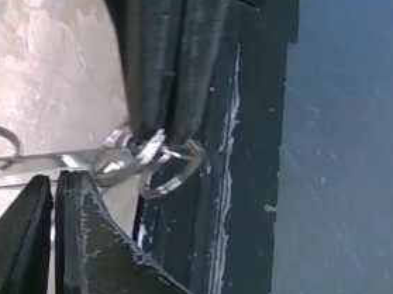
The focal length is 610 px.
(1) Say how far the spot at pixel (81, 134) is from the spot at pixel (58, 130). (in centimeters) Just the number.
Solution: 1.6
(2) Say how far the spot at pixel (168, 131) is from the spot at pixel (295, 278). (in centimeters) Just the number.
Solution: 36.7
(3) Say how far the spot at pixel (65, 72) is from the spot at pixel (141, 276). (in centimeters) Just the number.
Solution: 31.6
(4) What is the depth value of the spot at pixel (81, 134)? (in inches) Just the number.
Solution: 15.2
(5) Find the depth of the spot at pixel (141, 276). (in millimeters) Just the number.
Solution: 88
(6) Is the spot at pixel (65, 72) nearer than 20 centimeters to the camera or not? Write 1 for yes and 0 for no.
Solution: 0
